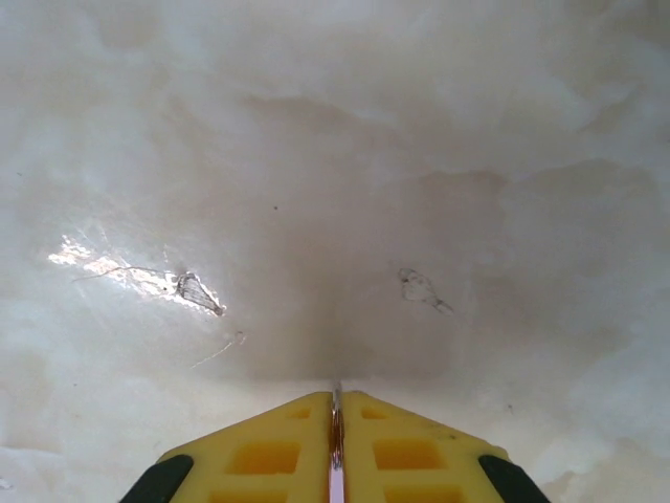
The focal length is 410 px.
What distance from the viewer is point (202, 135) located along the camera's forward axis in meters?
0.09

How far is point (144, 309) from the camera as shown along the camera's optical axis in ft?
0.32

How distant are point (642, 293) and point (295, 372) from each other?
0.285 ft

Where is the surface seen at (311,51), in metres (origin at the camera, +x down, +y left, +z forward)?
(-0.040, 0.005, 0.080)

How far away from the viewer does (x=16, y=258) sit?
0.09 metres

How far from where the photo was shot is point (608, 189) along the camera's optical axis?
0.298 ft

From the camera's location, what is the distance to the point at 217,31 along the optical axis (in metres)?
0.08

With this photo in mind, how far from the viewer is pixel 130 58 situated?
80 millimetres

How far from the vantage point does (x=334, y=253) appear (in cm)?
9.3

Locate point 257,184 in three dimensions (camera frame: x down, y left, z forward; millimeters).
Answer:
(-15, 17, 88)

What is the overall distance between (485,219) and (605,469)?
0.280 ft

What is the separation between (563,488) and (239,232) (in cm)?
11.7

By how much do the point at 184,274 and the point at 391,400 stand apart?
60 mm

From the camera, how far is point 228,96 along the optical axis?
8.3 cm

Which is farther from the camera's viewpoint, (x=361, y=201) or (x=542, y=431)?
(x=542, y=431)

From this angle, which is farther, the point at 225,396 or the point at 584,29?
the point at 225,396

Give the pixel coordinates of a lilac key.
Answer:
[336, 419]
